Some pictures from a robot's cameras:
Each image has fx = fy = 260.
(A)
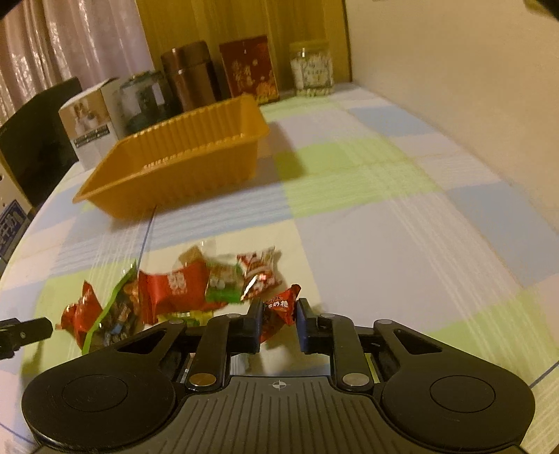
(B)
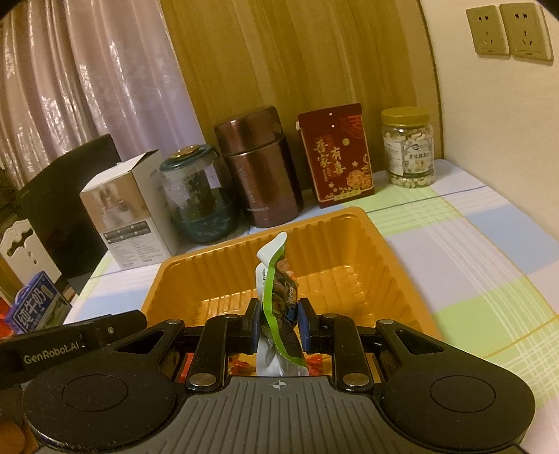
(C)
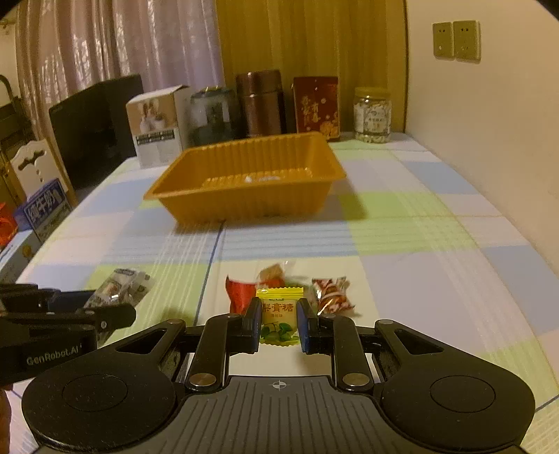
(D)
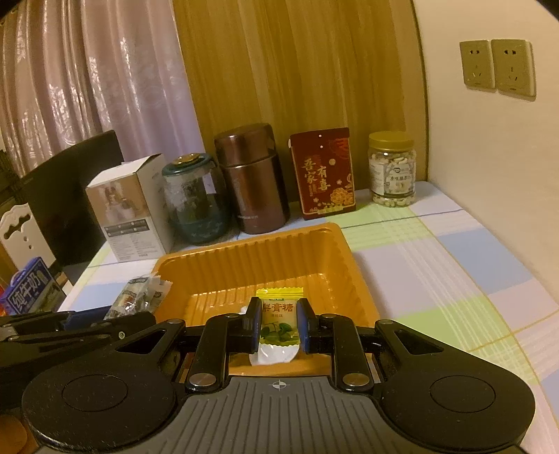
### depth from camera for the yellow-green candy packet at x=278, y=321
approx. 4.9 in

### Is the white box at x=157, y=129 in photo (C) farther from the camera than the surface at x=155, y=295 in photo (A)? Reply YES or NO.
YES

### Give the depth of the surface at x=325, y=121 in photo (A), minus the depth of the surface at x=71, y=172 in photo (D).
-5.4 in

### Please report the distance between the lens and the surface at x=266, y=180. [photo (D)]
approx. 18.1 in

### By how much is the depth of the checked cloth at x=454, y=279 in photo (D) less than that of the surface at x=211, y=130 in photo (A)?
4.8 in

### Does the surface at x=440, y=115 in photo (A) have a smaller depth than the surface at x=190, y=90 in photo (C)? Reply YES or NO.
YES

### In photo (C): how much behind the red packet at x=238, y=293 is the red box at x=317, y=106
approx. 13.2 in

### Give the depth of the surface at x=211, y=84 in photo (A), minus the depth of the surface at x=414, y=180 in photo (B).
2.8 in

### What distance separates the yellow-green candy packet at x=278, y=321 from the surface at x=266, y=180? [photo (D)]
approx. 14.5 in

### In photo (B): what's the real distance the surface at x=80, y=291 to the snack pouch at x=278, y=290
approx. 39.0 in

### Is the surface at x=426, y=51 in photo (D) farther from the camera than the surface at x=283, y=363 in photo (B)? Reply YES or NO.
YES

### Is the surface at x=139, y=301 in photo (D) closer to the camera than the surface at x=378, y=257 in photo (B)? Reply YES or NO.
YES

